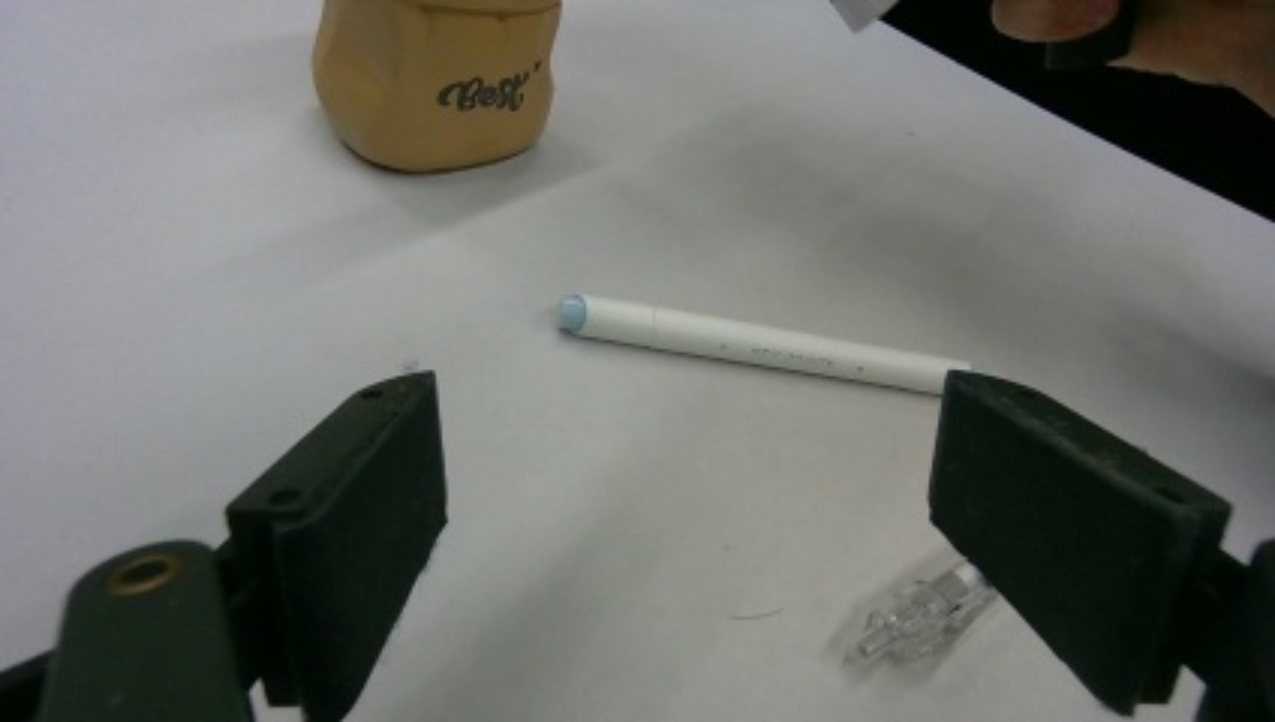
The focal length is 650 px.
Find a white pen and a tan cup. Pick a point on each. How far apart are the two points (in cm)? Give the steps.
White pen: at (762, 347), depth ≈ 20.4 cm
Tan cup: at (434, 79), depth ≈ 20.5 cm
Offset across the image ≈ 13.3 cm
Depth offset = 20.5 − 20.4 = 0.1 cm
Distance = √(offset across the image² + depth offset²) = √(13.3² + 0.1²) = 13.3 cm
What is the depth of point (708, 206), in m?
0.266
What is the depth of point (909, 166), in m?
0.340
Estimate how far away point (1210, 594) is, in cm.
6.4
